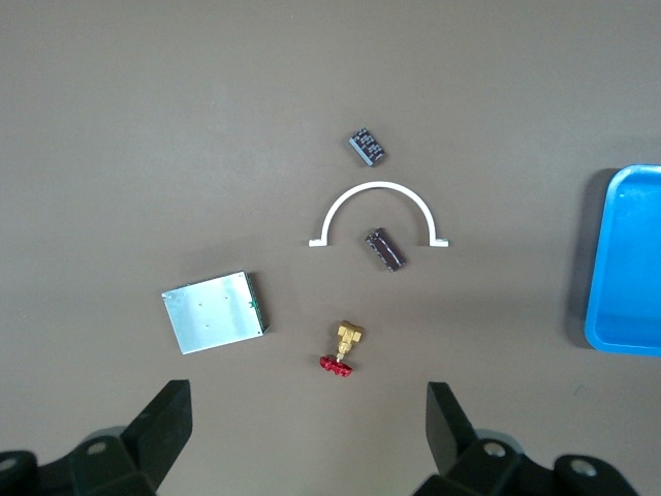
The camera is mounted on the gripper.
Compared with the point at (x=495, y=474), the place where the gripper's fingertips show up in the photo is higher.
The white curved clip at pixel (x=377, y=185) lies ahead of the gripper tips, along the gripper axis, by 41.1 cm.
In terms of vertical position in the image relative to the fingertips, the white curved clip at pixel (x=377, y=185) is further up.
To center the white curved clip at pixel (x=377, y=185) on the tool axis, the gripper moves 7.1 cm right and 12.0 cm up.
